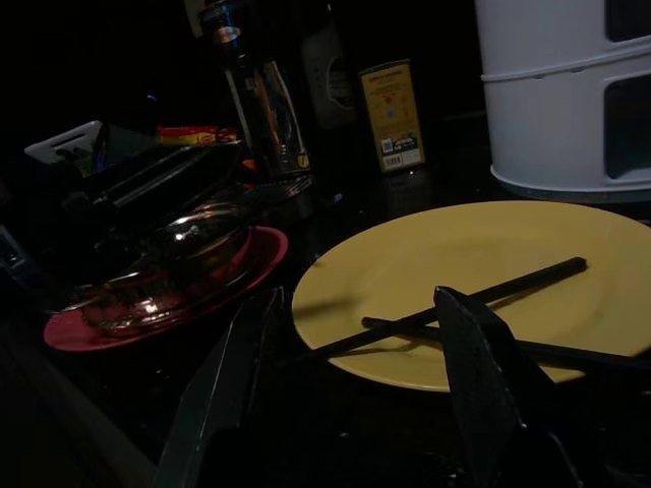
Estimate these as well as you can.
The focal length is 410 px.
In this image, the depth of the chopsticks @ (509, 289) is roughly 9.1in.
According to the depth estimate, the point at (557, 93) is 12.5in from the camera.
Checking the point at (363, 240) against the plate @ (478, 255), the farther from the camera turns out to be the point at (363, 240).
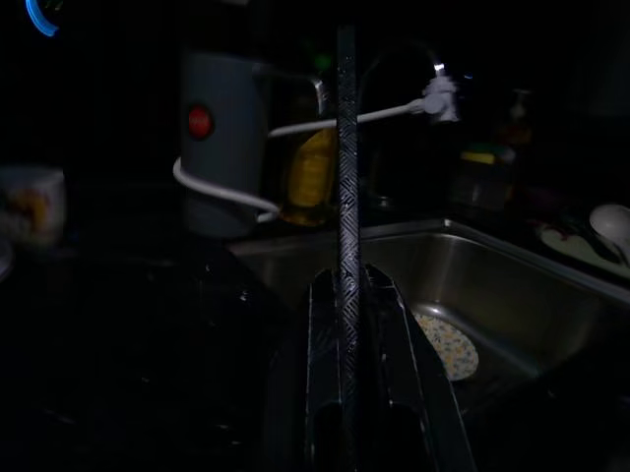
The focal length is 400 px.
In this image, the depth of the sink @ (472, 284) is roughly 30.8in.
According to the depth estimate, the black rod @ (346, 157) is 4.2in from the camera.
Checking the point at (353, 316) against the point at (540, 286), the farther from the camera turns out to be the point at (540, 286).
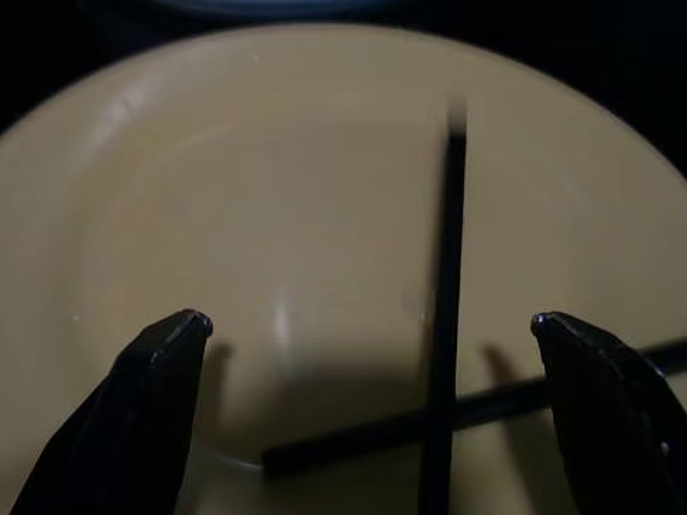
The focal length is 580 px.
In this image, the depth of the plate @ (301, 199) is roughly 7.5in.
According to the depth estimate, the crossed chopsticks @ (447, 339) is 6.0in from the camera.
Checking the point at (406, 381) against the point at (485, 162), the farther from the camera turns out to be the point at (485, 162).
